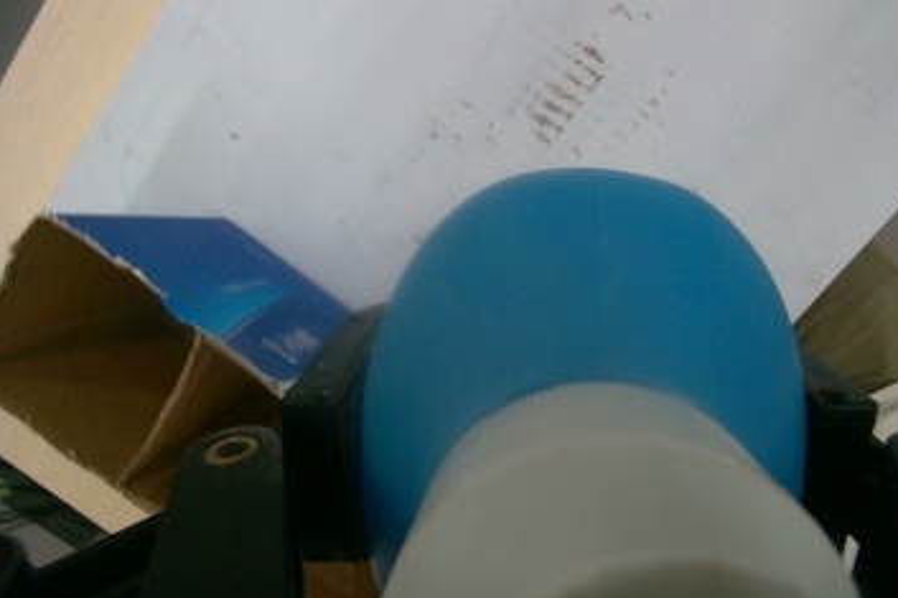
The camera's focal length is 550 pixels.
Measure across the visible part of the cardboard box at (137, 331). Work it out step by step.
Real size ≈ 18.9 cm
Opposite edges: (16, 247), (269, 424)
Apparent size = √((269 − 16)² + (424 − 247)²) = 309 px
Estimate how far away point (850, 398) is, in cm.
8.0
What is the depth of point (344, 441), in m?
0.078
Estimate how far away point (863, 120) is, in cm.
38.5
